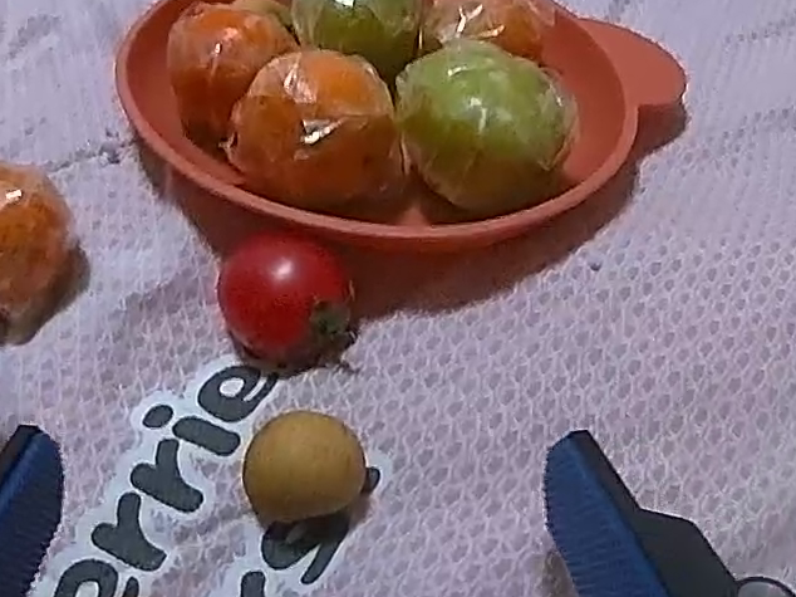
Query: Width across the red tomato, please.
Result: 1.2 inches
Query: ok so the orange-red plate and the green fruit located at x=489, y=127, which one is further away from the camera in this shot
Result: The orange-red plate
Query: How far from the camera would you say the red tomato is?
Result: 6.6 inches
